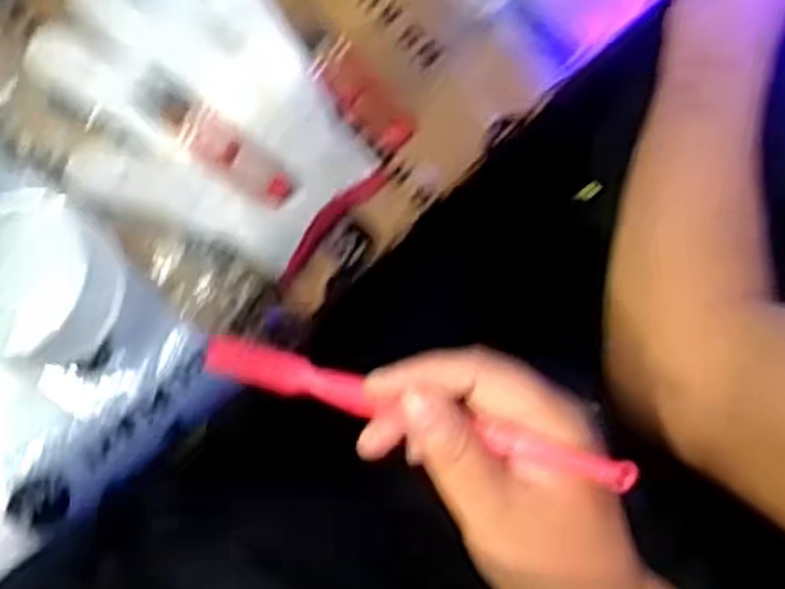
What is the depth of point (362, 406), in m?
0.372
